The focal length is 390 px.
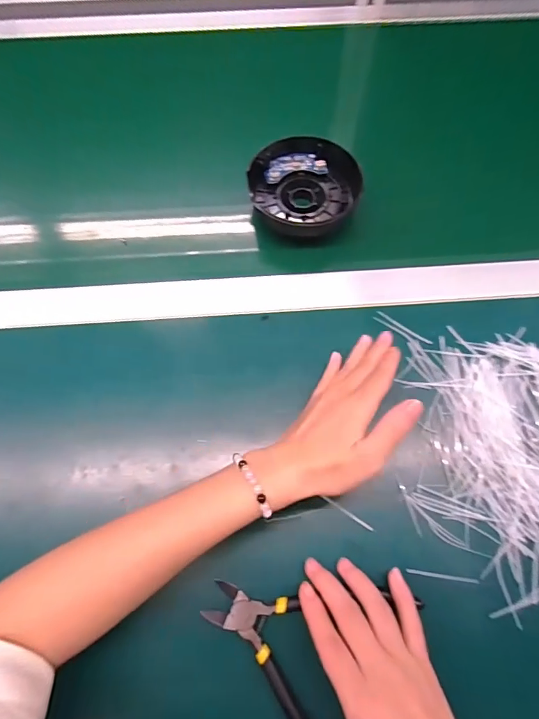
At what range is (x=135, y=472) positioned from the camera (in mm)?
326

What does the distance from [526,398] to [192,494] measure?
296mm

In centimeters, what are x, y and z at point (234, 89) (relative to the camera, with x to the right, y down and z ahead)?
(-8.6, -66.2, 96.8)

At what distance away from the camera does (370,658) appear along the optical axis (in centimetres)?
25.0

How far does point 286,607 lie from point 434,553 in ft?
0.393

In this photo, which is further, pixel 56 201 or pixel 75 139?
pixel 56 201

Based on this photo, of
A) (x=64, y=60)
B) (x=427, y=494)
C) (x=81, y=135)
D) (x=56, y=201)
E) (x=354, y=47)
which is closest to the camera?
(x=427, y=494)

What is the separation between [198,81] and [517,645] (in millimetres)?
1160

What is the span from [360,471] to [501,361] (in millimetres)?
200

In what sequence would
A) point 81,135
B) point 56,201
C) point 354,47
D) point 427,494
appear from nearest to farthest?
point 427,494 → point 354,47 → point 81,135 → point 56,201

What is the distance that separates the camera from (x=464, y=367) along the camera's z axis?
14.07 inches

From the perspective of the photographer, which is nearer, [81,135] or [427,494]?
[427,494]

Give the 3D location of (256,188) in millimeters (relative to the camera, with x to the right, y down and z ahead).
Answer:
(-14, -182, 421)

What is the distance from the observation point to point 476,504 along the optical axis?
1.038ft

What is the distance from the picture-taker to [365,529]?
12.15 inches

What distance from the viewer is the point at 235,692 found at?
0.274 meters

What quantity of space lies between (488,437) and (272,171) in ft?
1.095

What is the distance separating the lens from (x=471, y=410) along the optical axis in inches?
13.44

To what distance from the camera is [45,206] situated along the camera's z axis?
1.093 m

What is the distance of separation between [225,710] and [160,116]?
1145 mm

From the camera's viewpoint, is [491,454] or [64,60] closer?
[491,454]

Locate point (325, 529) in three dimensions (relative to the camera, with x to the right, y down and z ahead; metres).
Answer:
(0.044, 0.133, 0.309)

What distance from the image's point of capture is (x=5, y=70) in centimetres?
80.8
